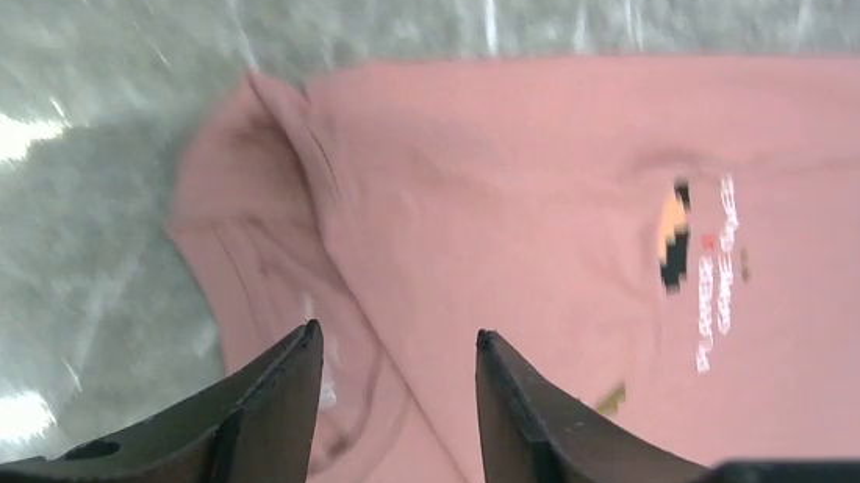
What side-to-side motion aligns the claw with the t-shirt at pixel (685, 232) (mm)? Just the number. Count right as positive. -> 179
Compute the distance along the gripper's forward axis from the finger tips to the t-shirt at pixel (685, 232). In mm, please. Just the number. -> 198
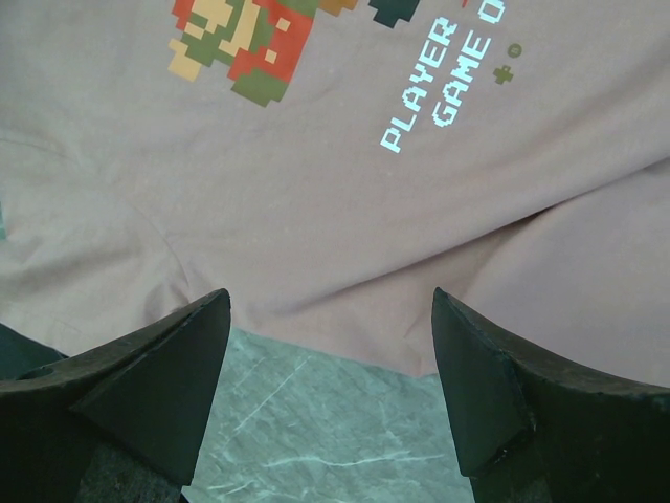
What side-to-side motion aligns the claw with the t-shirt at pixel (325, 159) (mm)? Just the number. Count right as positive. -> -7
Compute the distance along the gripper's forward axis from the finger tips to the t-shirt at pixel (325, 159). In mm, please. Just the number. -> 130
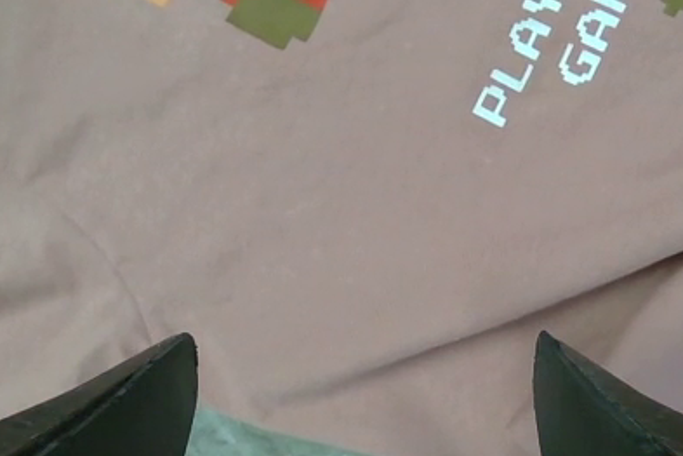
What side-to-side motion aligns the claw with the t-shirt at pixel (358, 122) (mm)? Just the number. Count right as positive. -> -6
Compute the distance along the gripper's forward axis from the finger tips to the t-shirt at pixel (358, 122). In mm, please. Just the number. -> 132
